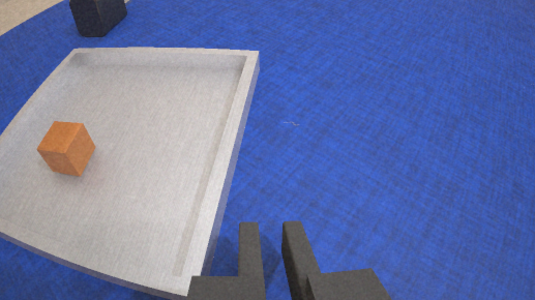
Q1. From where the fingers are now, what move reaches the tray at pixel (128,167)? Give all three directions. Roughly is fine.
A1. 7 cm to the left, 1 cm up and 5 cm forward.

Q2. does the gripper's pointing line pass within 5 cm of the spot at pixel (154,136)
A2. Nope.

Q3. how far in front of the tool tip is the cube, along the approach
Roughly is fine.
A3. 3 cm.

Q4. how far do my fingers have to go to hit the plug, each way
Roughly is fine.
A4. 14 cm to the left, 13 cm up and 16 cm forward.

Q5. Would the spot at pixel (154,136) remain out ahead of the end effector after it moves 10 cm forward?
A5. Nope.

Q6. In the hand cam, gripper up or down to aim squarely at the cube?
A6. Up.

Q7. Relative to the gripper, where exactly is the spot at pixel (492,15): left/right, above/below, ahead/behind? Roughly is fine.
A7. 31 cm to the right, 16 cm up and 21 cm forward.

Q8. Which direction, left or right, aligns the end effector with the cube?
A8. Left.

